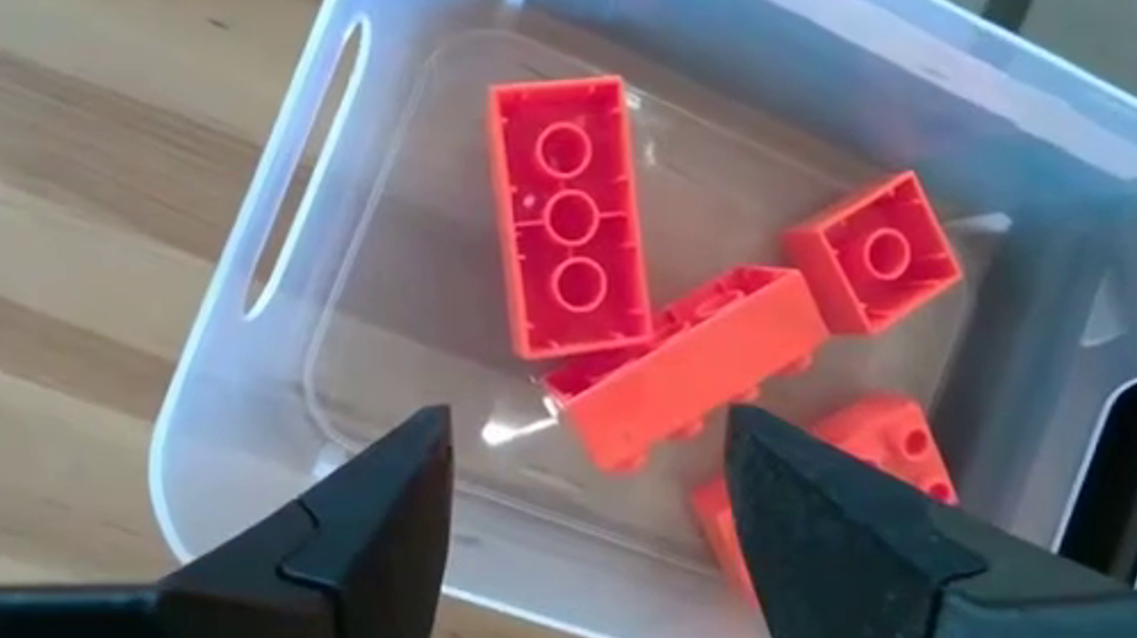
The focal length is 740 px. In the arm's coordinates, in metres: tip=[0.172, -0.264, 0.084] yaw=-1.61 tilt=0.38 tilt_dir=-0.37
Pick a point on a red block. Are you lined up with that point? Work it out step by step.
Red block: at (582, 311)
Spot straight below the gripper: (519, 376)
Gap right in the image ≈ 0.010 m
Gap up in the image ≈ 0.018 m
Image right, in the arm's axes = (cos(yaw), sin(yaw)) = (cos(-1.61), sin(-1.61)) = (-0.039, -0.999)
Image up, in the arm's axes = (-sin(yaw), cos(yaw)) = (0.999, -0.039)
Move = gap right × image right + gap up × image up = 0.010 × (-0.039, -0.999) + 0.018 × (0.999, -0.039) = (0.018, -0.011) m
Target = tip + move = (0.172, -0.264) + (0.018, -0.011) = (0.190, -0.275) m
Length of the move = √(0.018² + (-0.011)²) = 0.021 m
Lined up (within 0.02 m)? 0.021 ≥ 0.02, so no
